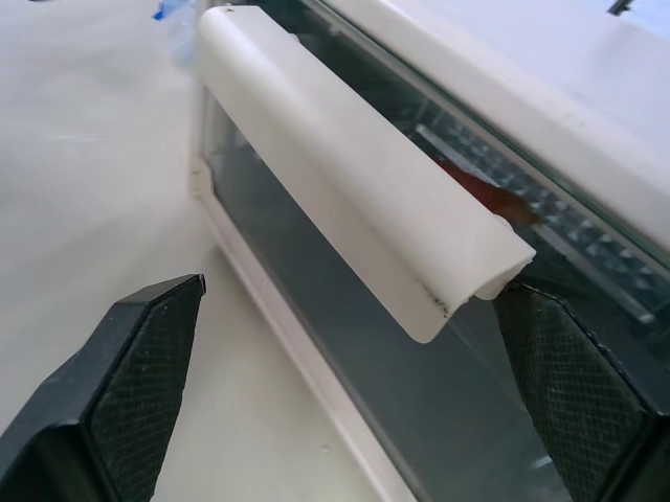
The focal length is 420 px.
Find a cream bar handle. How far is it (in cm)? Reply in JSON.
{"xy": [345, 173], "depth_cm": 9.2}
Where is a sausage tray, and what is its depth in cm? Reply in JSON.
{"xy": [570, 235], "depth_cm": 9.1}
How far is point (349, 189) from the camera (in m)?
0.092
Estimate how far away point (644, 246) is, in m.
0.078
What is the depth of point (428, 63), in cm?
10.6
